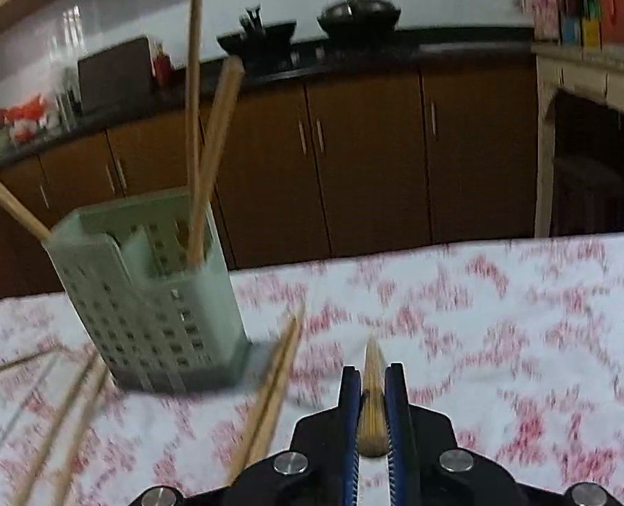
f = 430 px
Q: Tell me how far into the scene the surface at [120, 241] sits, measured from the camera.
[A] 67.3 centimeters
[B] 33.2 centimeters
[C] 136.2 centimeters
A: B
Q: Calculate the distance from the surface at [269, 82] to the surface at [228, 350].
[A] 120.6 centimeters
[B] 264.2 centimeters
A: A
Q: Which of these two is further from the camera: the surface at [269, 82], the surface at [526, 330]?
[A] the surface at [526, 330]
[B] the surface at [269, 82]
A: B
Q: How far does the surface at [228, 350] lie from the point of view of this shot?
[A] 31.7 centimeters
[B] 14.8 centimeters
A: A
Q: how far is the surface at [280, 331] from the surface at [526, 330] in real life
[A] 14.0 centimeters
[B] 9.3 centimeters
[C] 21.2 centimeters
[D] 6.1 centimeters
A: C
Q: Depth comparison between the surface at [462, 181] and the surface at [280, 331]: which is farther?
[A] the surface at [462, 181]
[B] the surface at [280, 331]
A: A
